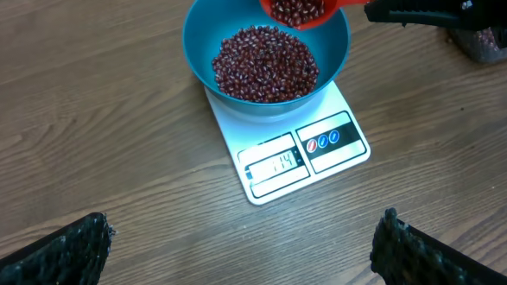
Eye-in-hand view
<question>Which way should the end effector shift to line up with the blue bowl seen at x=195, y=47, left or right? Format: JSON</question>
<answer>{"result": "left"}</answer>
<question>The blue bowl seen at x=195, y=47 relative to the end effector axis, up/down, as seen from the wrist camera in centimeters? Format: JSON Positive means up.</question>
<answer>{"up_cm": 1.9}</answer>
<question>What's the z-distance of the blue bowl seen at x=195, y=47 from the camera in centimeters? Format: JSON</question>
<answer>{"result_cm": 30.2}</answer>
